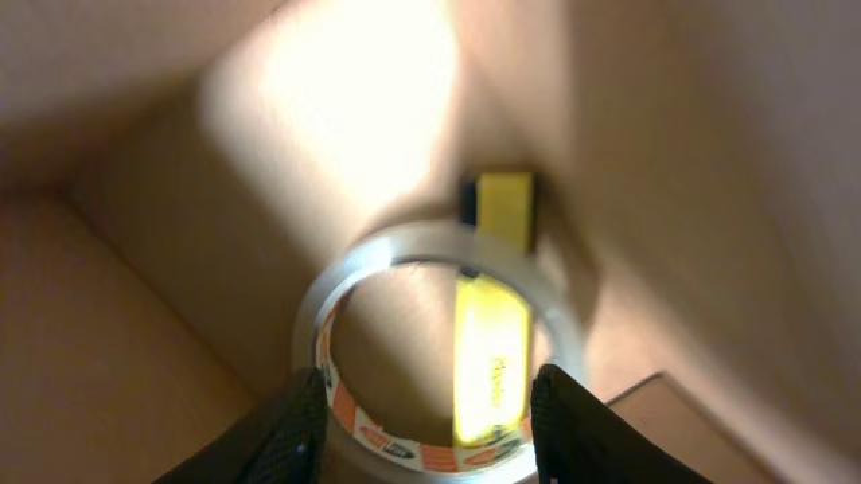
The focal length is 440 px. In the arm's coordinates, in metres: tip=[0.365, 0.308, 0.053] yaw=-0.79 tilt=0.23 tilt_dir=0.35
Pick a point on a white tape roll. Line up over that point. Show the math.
White tape roll: pixel (444, 242)
Where the gripper would land: (410, 300)
Gap right in the picture ≈ 0.010 m
Gap up in the picture ≈ 0.026 m
Picture right, in the arm's axes = (cos(yaw), sin(yaw)) = (cos(-0.79), sin(-0.79)) = (0.704, -0.710)
Picture up, in the arm's axes = (-sin(yaw), cos(yaw)) = (0.710, 0.704)
Move = gap right · picture right + gap up · picture up = 0.010 · (0.704, -0.710) + 0.026 · (0.710, 0.704) = (0.025, 0.011) m
New position = tip + move = (0.365, 0.308) + (0.025, 0.011) = (0.390, 0.319) m
Distance to move = √(0.025² + 0.011²) = 0.027 m
Already lined up (within 0.02 m)? 0.027 ≥ 0.02, so no
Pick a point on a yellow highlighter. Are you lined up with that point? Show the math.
Yellow highlighter: pixel (498, 203)
Where the gripper would land: (410, 300)
Gap right in the picture ≈ 0.027 m
Gap up in the picture ≈ 0.037 m
Picture right, in the arm's axes = (cos(yaw), sin(yaw)) = (cos(-0.79), sin(-0.79)) = (0.704, -0.710)
Picture up, in the arm's axes = (-sin(yaw), cos(yaw)) = (0.710, 0.704)
Move = gap right · picture right + gap up · picture up = 0.027 · (0.704, -0.710) + 0.037 · (0.710, 0.704) = (0.045, 0.007) m
New position = tip + move = (0.365, 0.308) + (0.045, 0.007) = (0.410, 0.315) m
Distance to move = √(0.045² + 0.007²) = 0.046 m
Lined up (within 0.02 m)? 0.046 ≥ 0.02, so no
